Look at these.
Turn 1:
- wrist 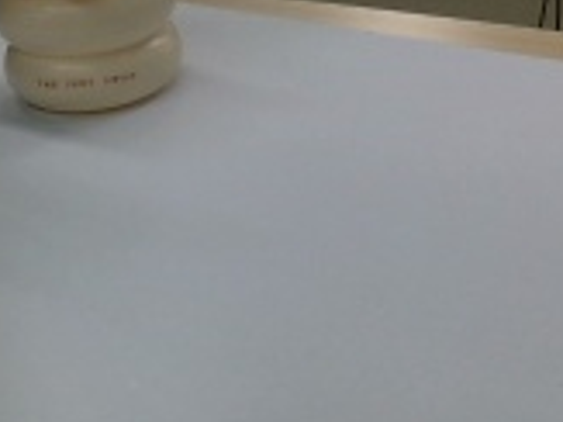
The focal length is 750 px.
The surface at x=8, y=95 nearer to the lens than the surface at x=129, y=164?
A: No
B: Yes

A

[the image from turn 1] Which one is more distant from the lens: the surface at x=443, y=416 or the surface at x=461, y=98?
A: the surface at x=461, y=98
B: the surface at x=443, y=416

A

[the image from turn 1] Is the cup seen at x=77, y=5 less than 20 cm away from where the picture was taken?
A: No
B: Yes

A

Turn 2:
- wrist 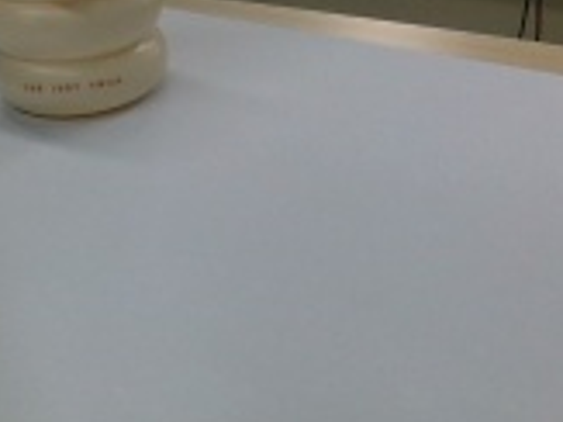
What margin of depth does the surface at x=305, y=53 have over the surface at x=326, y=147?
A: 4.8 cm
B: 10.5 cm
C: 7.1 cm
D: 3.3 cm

B

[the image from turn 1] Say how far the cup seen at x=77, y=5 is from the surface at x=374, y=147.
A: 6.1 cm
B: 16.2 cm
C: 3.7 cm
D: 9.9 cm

B

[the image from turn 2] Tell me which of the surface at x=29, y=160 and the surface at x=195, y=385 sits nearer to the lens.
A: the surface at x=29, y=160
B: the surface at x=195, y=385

B

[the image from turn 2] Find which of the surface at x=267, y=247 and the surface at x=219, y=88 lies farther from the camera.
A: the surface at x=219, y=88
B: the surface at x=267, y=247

A

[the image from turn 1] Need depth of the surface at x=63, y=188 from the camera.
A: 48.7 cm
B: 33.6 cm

B

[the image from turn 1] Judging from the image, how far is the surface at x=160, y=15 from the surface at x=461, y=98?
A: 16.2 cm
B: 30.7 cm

A

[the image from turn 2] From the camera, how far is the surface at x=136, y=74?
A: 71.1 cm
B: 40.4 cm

B

